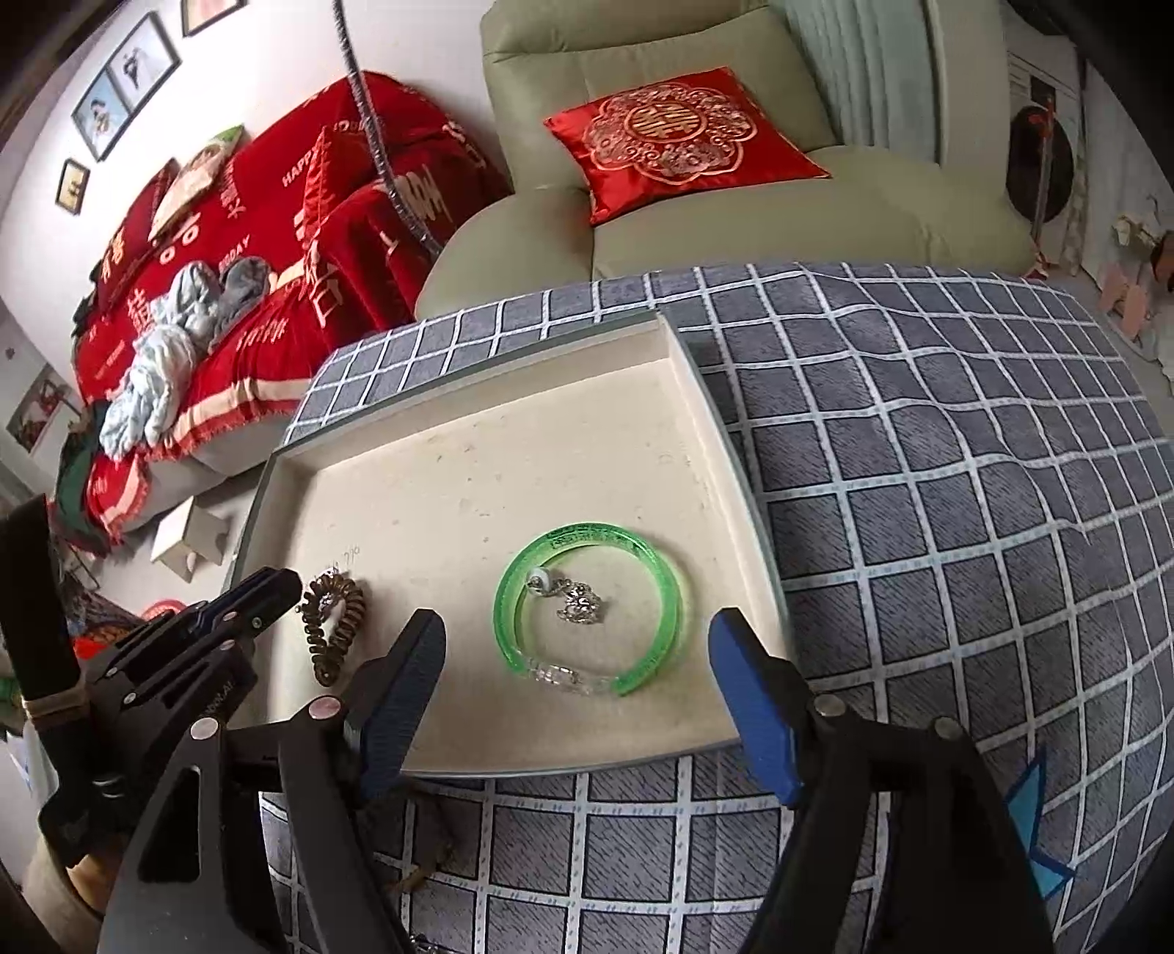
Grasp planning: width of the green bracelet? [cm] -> 7.7cm
